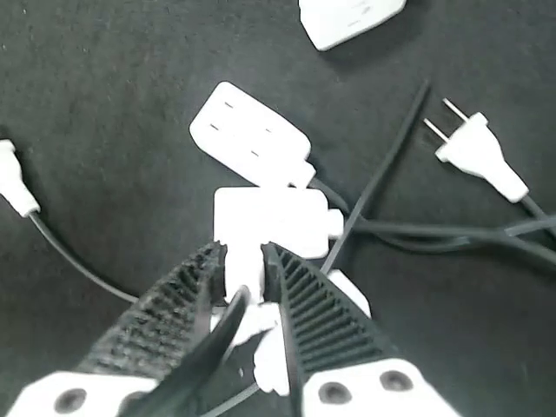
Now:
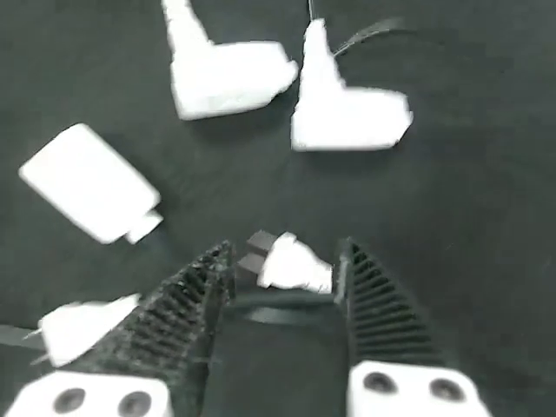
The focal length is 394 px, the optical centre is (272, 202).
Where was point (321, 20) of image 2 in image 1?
out of view
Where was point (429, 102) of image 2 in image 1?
out of view
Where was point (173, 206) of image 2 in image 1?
[324, 151]
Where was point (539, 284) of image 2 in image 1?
out of view
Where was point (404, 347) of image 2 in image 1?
on the gripper
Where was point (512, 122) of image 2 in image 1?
out of view
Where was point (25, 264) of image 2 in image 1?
[202, 238]
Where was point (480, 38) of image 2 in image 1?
out of view
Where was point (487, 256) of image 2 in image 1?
out of view
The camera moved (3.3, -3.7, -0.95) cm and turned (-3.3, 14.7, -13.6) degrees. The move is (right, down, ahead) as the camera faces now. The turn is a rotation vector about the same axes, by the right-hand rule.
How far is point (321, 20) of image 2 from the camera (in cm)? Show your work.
Same point in image 1: out of view, so can't triangulate
Estimated depth: about 21.7 cm
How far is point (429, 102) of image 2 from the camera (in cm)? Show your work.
Same point in image 1: out of view, so can't triangulate
Estimated depth: about 22.6 cm
